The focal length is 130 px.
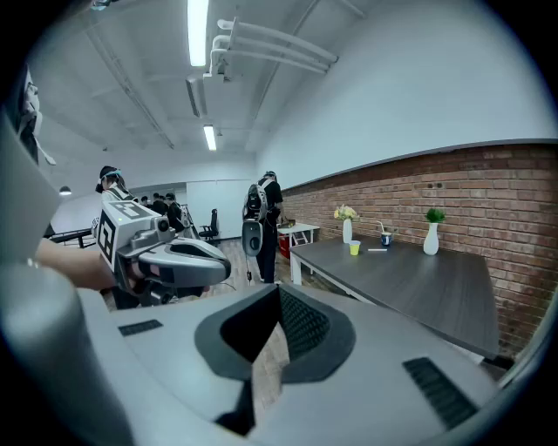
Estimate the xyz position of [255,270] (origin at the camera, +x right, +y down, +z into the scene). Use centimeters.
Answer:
(-45.6, 94.8, 237.2)

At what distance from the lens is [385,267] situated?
1.852ft

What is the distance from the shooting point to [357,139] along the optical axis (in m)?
1.02

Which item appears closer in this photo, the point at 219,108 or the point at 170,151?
the point at 219,108

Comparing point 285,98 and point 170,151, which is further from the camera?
point 170,151

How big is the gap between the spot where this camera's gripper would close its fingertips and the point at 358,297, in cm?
54.7

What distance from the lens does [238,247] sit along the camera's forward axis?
12.212 ft

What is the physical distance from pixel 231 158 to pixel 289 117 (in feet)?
9.71

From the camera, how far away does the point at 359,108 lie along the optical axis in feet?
2.96

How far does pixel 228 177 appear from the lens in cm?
433.8

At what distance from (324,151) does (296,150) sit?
74.3 centimetres

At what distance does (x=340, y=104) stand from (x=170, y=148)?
5299 mm

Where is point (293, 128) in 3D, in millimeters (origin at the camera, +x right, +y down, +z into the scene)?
(250, -1623, 2038)

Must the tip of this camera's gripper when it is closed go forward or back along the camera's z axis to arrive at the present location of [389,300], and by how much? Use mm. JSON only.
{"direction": "forward", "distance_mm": 239}

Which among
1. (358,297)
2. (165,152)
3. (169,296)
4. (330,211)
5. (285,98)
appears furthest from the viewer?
(165,152)

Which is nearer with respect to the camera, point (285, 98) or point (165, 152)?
point (285, 98)

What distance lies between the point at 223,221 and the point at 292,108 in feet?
12.56

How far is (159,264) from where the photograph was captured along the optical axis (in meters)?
0.11

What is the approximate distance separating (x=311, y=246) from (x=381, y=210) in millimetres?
744

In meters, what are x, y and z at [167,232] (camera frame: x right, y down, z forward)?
(-0.164, 0.017, 0.159)

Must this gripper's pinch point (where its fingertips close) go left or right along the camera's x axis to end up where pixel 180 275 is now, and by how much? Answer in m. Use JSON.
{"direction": "left", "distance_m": 0.101}

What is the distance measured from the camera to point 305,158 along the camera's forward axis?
1.85m

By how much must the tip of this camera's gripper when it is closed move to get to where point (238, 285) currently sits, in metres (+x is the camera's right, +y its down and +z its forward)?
(-0.633, 0.969, 1.790)

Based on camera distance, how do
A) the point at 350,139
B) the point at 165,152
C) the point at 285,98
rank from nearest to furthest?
the point at 350,139, the point at 285,98, the point at 165,152

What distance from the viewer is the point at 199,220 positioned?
4.09 meters

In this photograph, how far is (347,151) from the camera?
1156 millimetres

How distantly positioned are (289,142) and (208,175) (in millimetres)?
3213
